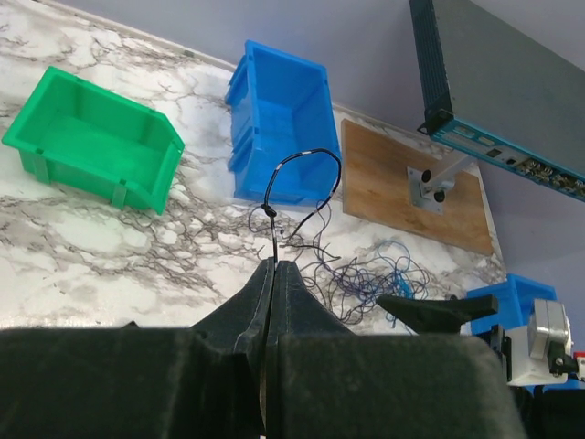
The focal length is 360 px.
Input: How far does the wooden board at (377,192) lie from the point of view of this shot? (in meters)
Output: 0.735
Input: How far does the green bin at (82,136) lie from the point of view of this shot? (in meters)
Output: 0.491
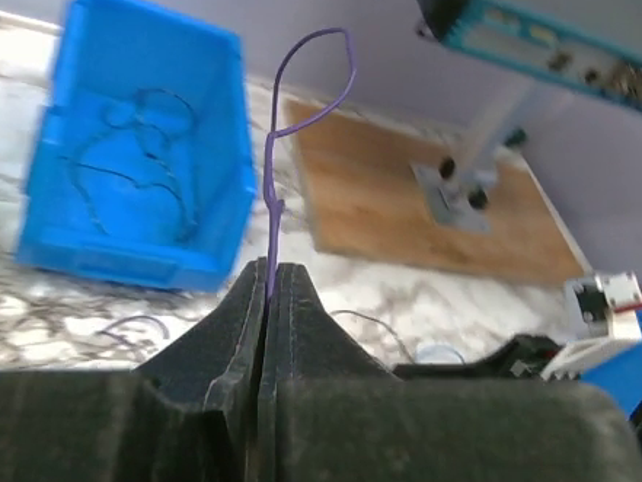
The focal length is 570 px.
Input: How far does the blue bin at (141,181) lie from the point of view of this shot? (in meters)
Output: 0.515
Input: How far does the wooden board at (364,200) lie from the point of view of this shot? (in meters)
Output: 0.649
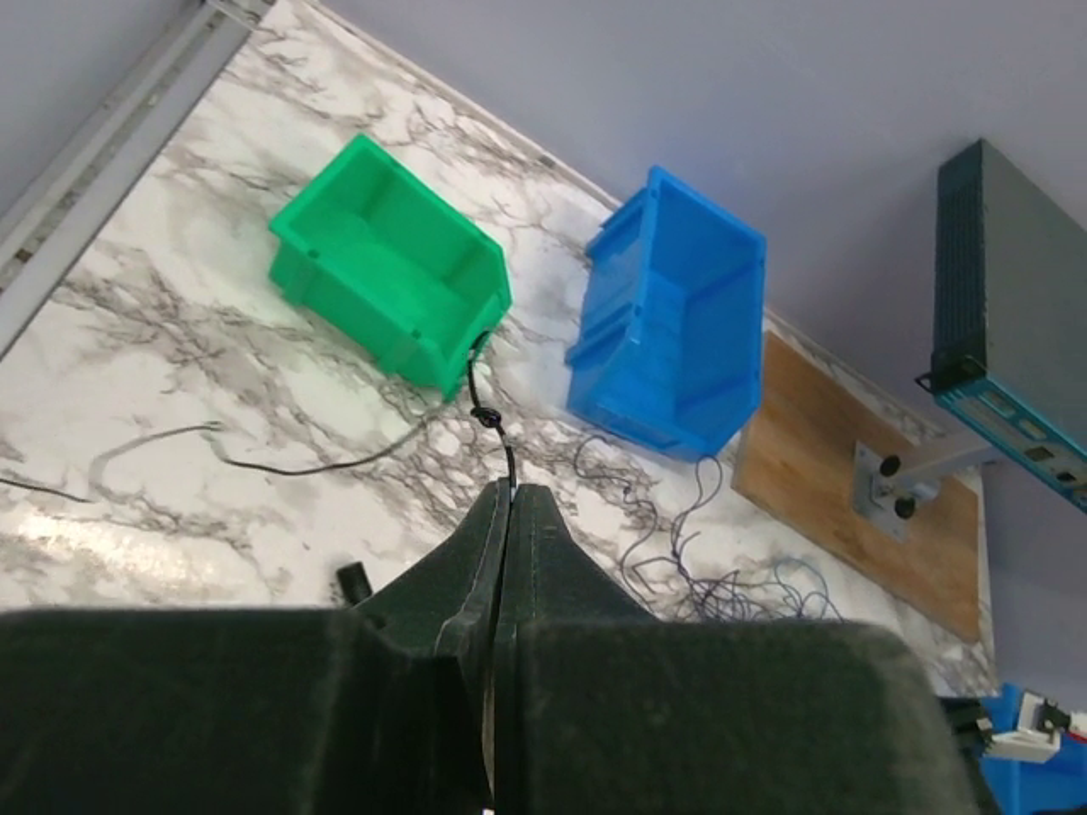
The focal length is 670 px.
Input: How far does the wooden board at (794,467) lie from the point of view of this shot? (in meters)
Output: 0.759
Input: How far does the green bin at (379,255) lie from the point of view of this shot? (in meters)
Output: 0.573
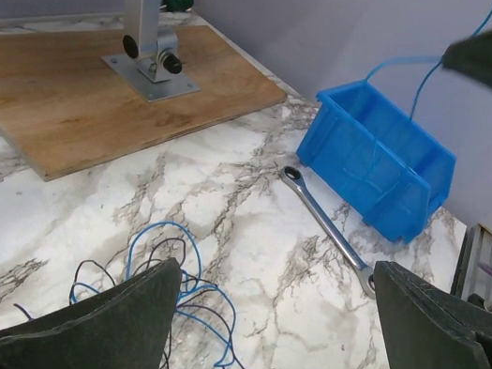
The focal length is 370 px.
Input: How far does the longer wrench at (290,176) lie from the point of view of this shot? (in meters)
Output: 0.550
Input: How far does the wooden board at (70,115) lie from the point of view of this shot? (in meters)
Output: 0.418
